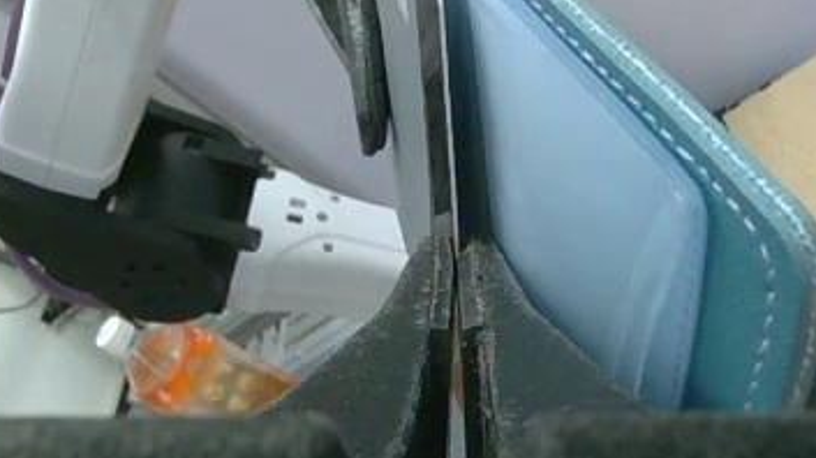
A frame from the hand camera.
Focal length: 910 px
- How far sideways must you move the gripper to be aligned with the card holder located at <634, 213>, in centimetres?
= 2.1 right
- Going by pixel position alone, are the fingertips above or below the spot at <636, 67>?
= below
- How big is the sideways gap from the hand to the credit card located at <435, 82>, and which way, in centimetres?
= 0.3 left
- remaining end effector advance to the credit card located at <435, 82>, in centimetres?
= 1.3
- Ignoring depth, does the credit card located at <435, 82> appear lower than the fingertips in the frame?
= no
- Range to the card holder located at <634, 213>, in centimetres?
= 10.4
